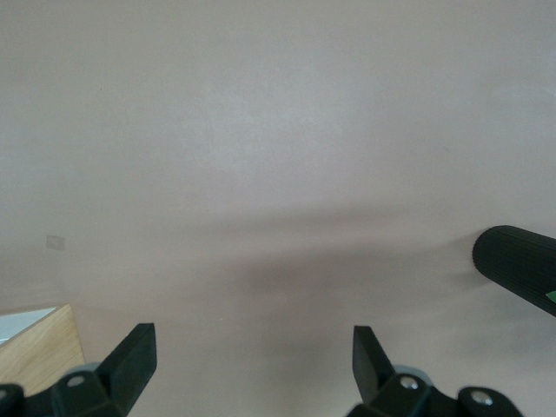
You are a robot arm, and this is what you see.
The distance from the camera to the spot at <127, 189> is 21 inches.
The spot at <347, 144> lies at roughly 21 inches from the camera.
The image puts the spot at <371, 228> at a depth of 22 inches.
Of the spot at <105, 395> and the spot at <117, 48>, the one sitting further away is the spot at <117, 48>.
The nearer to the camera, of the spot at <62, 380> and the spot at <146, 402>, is the spot at <62, 380>.
